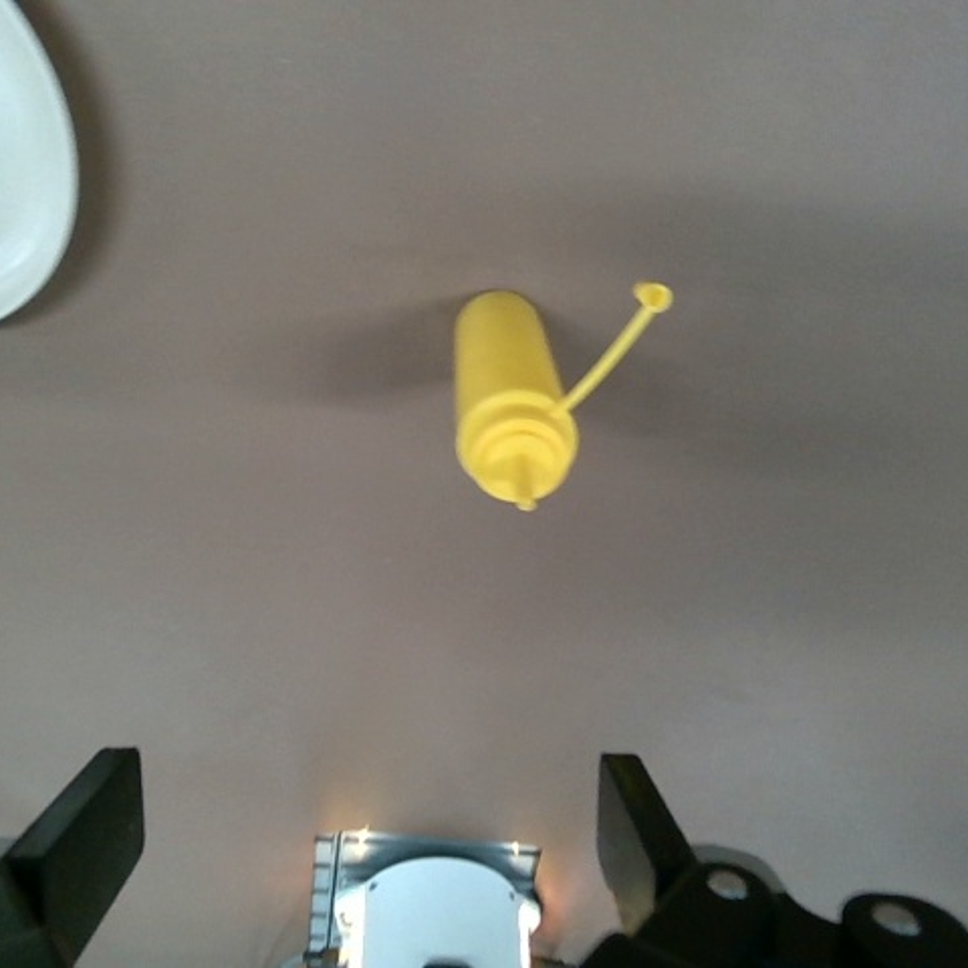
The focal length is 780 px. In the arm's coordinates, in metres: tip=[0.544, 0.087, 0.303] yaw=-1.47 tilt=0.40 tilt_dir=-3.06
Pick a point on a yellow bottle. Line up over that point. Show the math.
Yellow bottle: at (515, 424)
Spot straight below the gripper: (404, 322)
Offset right in the picture ≈ 0.046 m
Offset up in the picture ≈ 0.004 m
Picture right, in the arm's axes = (cos(yaw), sin(yaw)) = (cos(-1.47), sin(-1.47)) = (0.101, -0.995)
Picture up, in the arm's axes = (-sin(yaw), cos(yaw)) = (0.995, 0.101)
Move = offset right × picture right + offset up × picture up = 0.046 × (0.101, -0.995) + 0.004 × (0.995, 0.101) = (0.009, -0.045) m
New position = tip + move = (0.544, 0.087) + (0.009, -0.045) = (0.553, 0.042) m
Length of the move = √(0.009² + (-0.045)²) = 0.046 m
Lined up already (within 0.02 m)? 0.046 ≥ 0.02, so no
